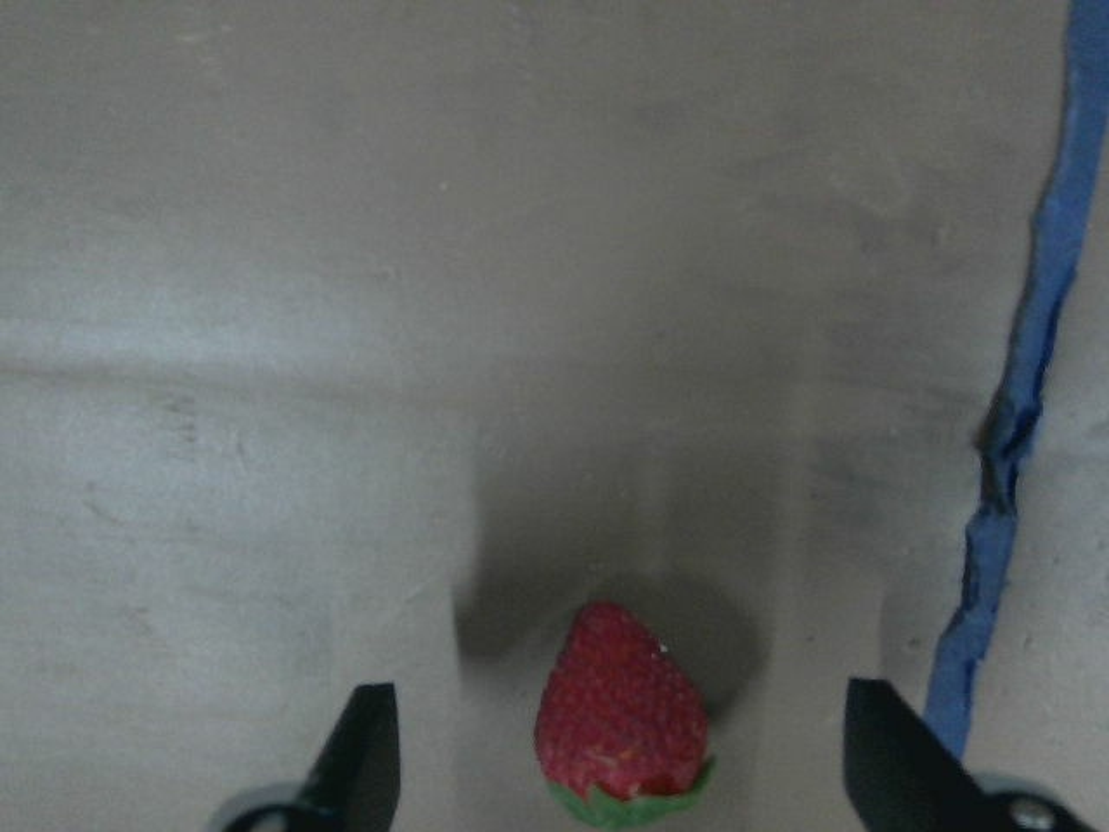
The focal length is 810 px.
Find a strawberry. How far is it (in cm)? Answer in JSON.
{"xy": [621, 727], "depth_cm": 13.5}
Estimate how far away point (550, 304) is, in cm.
14.4
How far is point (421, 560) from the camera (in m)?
0.16
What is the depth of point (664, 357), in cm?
14.6
